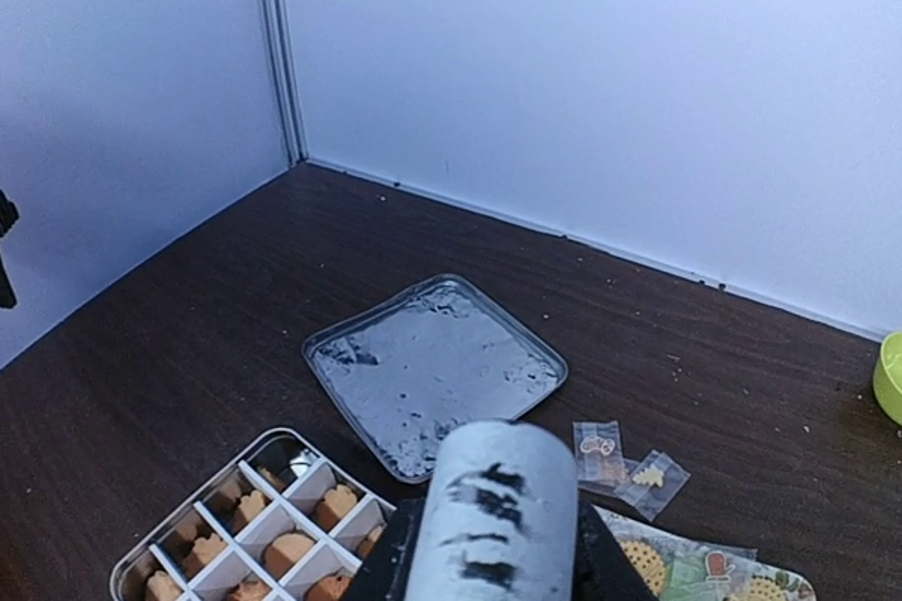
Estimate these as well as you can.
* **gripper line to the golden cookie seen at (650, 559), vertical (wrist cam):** down by 213 mm
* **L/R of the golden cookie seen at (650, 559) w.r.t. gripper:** right
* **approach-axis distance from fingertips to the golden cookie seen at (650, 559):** 114 mm
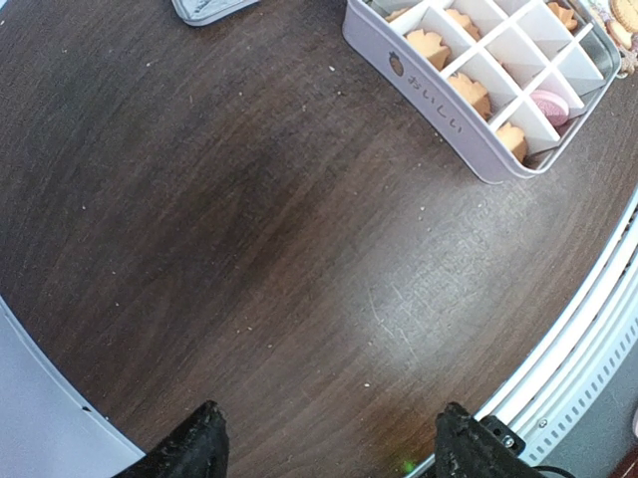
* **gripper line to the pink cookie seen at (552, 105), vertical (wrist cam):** up by 104 mm
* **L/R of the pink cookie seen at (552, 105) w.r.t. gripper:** right
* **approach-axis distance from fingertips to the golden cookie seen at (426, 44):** 180 mm
